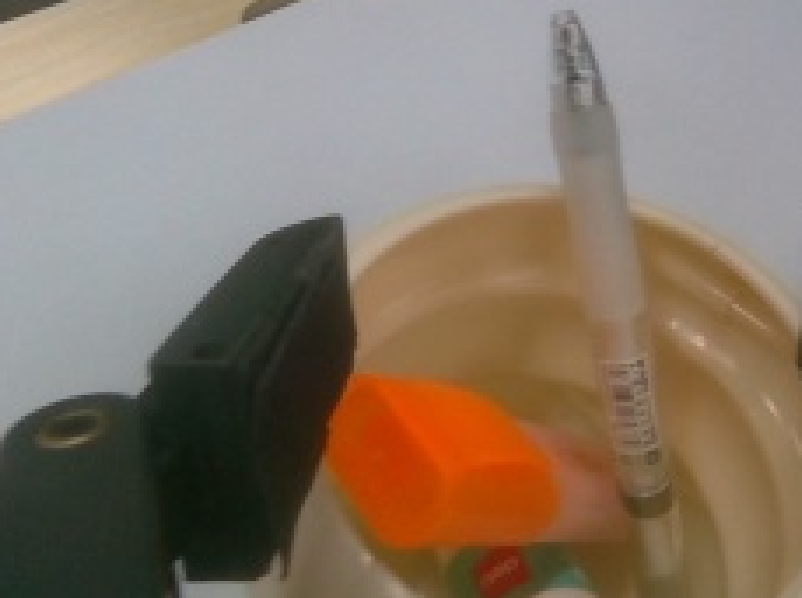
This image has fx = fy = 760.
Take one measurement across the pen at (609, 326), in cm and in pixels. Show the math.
Actual span ≈ 1.1 cm
Endpoints: (589, 330), (647, 320)
Span in pixels = √((647 − 589)² + (330 − 320)²) = 59 px
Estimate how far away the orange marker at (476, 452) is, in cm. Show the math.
Actual span ≈ 2.0 cm
Endpoints: (476, 396), (476, 543)
Span in pixels = 543 − 396 = 147 px
Distance = focal length × actual span ÷ span in pixels = 760 × 2.0 ÷ 147 = 10.3 cm
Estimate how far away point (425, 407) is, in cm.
10.5
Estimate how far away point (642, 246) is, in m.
0.149
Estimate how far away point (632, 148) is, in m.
0.309
